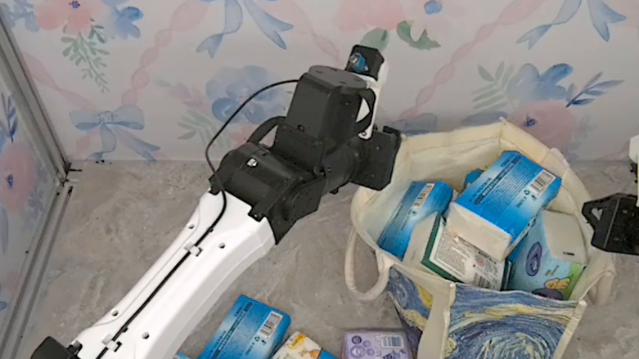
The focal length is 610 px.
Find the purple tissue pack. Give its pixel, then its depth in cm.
(379, 356), 91.1 cm
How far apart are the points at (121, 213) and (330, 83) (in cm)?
73.3
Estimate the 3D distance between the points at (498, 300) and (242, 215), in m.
0.350
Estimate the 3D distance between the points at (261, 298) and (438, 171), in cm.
36.6
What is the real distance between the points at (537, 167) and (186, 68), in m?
0.637
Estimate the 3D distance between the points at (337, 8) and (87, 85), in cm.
48.1
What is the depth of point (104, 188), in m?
1.201
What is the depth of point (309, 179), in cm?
54.0
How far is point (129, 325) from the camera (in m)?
0.473
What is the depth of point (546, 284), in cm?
78.9
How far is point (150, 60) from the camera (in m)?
1.087
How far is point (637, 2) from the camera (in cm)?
100.3
